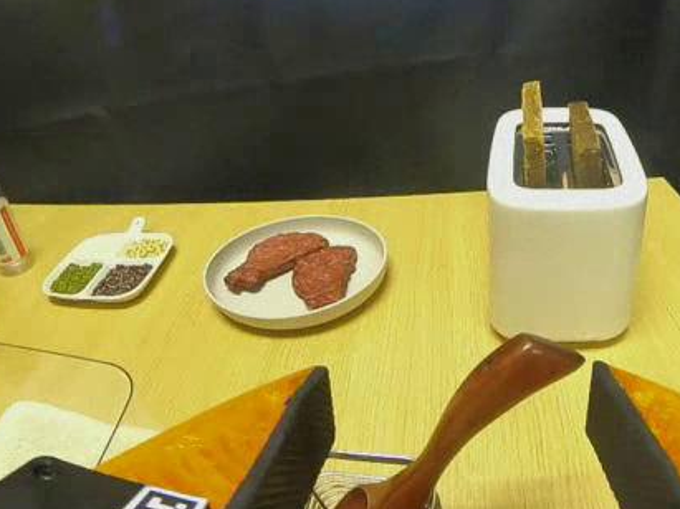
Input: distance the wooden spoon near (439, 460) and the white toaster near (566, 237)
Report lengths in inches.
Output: approx. 8.6 inches
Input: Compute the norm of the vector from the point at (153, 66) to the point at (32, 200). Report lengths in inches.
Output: approx. 16.7 inches
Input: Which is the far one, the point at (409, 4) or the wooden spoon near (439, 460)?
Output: the point at (409, 4)
